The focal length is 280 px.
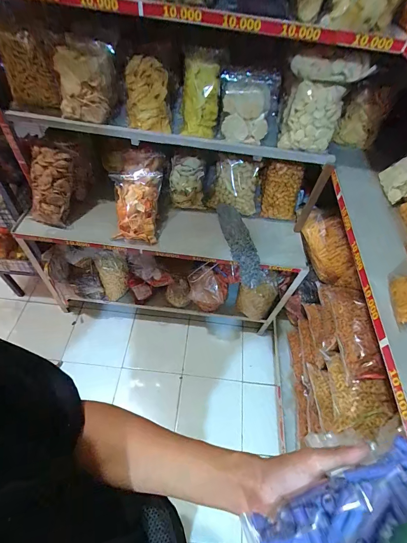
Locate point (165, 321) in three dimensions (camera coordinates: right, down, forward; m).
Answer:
(-0.204, 0.269, 1.532)

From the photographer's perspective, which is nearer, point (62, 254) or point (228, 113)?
point (228, 113)

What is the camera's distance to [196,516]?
107.5 centimetres

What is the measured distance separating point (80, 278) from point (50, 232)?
0.294 metres

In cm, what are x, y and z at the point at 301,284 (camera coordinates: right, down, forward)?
(41.8, 5.5, 121.3)

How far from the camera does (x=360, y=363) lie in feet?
2.604

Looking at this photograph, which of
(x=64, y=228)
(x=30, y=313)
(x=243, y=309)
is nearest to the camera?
(x=64, y=228)

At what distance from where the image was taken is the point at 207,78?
2.783 ft

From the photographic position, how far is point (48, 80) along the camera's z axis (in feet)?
2.663

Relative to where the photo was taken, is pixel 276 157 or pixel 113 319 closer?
pixel 276 157

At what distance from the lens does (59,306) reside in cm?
151.8

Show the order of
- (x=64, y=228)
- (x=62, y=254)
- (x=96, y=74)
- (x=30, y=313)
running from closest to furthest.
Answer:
(x=96, y=74) < (x=64, y=228) < (x=62, y=254) < (x=30, y=313)

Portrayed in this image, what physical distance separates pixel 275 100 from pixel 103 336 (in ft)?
4.280

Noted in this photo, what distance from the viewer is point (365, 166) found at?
969 mm

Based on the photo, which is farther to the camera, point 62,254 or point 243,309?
point 243,309

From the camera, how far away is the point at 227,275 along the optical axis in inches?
51.28

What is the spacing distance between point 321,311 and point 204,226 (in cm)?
56.6

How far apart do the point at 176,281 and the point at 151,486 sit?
1.088m

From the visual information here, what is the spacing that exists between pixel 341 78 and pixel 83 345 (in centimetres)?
152.5

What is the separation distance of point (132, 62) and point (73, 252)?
75.0 cm

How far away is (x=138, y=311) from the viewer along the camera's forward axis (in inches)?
60.02

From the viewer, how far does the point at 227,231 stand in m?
1.113

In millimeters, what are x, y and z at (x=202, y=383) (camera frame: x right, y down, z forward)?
(-5, 542, 1385)
